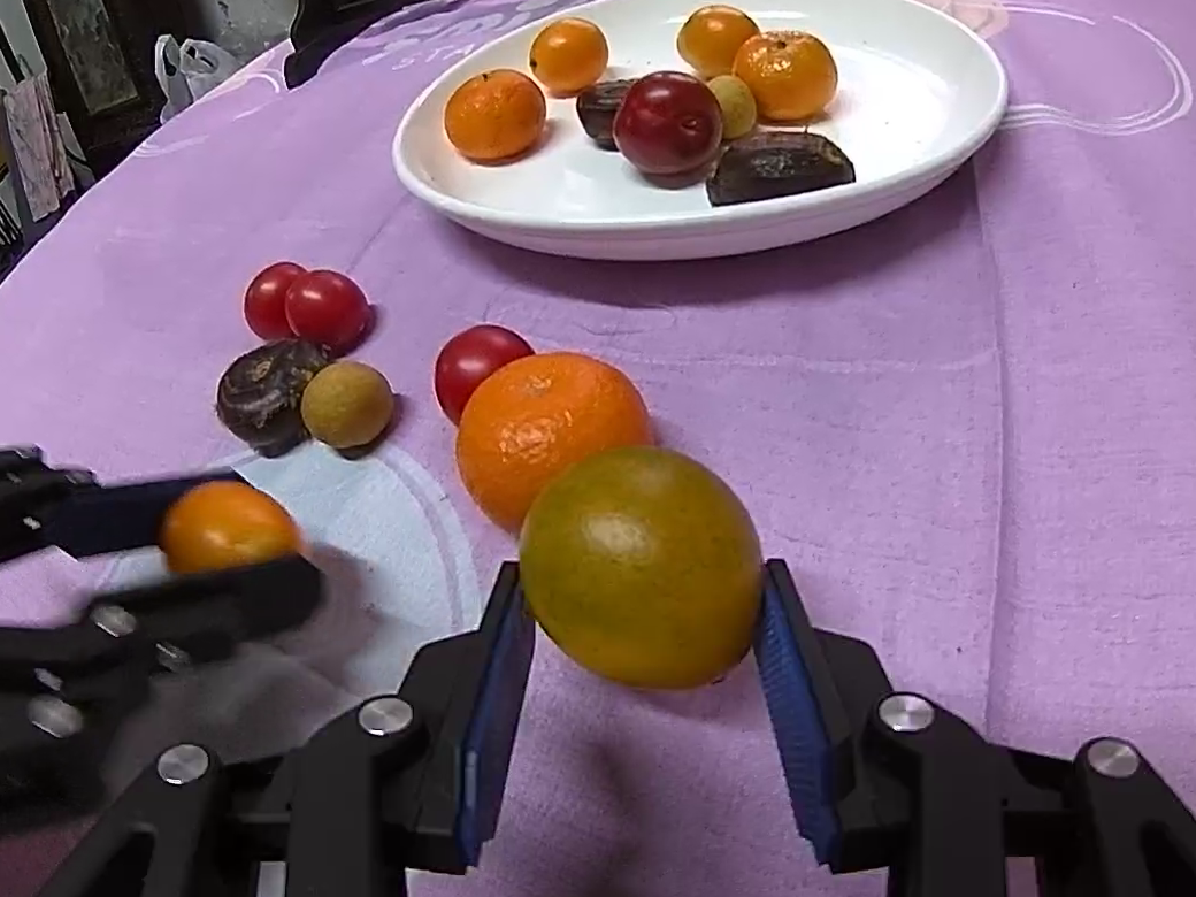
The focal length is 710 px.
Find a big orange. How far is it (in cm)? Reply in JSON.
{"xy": [545, 412], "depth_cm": 14.8}
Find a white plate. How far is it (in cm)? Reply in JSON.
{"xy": [922, 90], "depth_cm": 26.3}
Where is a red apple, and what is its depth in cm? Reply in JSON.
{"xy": [667, 127], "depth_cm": 23.2}
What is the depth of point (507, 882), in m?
0.114
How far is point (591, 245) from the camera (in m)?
0.202
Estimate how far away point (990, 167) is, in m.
0.230
